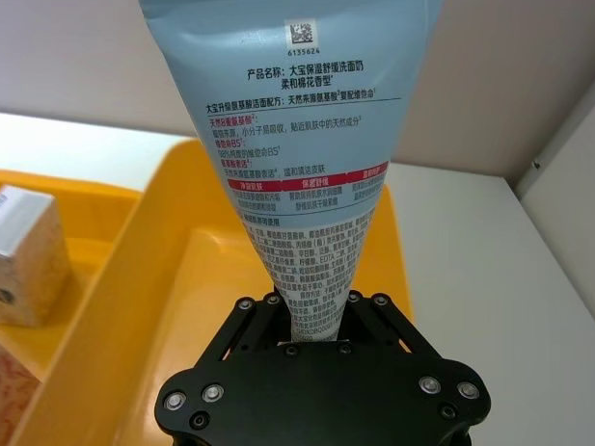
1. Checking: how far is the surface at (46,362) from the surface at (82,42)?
34.9 cm
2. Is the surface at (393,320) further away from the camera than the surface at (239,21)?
yes
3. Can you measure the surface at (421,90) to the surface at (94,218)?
40.4 cm
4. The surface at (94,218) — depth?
36.5 cm
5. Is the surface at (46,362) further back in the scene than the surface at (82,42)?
no
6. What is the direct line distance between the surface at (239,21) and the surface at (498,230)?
52.8 cm
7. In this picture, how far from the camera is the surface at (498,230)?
52.0 cm
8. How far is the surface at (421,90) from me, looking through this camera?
47.3 cm
